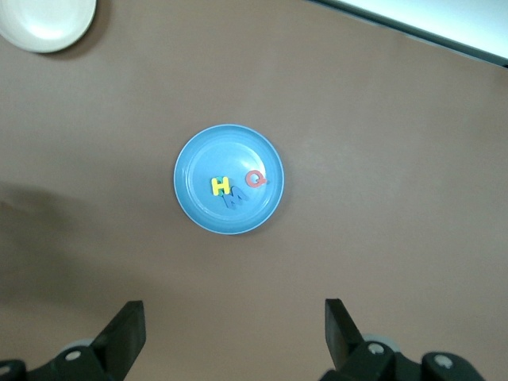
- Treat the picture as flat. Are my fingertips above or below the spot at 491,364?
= above
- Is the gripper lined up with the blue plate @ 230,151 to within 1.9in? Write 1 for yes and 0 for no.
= 0
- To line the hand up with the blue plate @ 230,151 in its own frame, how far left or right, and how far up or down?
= left: 1.2in and up: 3.4in
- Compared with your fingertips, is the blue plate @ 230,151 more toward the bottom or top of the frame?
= top
